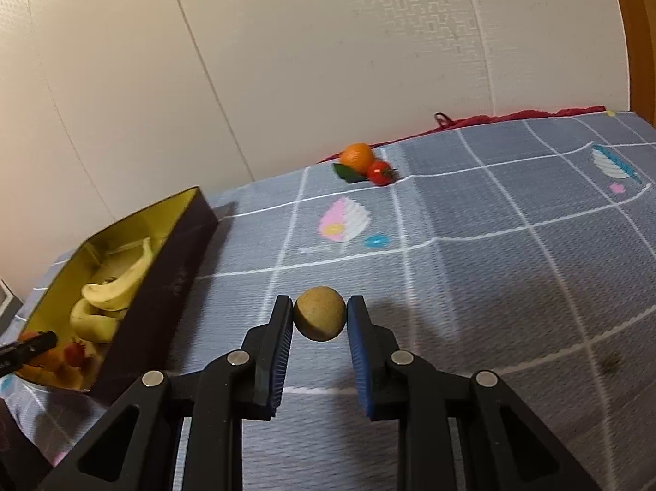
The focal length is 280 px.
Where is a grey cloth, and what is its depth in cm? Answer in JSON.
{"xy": [526, 264], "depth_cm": 15.4}
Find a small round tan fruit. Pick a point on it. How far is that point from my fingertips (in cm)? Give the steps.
Where the fingertips would meet: pixel (321, 305), depth ~ 12.9 cm
Small round tan fruit: pixel (318, 308), depth ~ 11.3 cm
Ahead = object depth - fingertip depth = 11.3 - 12.9 = -1.6 cm
Right of the fingertips ~ -0.1 cm
Down from the fingertips ~ -0.3 cm
Distance = sqrt(ahead**2 + right**2 + down**2) = sqrt((-1.6)**2 + (-0.1)**2 + (-0.3)**2) = 1.6 cm
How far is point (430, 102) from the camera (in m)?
0.35
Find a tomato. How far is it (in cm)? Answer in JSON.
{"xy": [380, 173], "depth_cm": 28.3}
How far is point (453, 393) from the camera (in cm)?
6.7
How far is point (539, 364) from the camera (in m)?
0.10
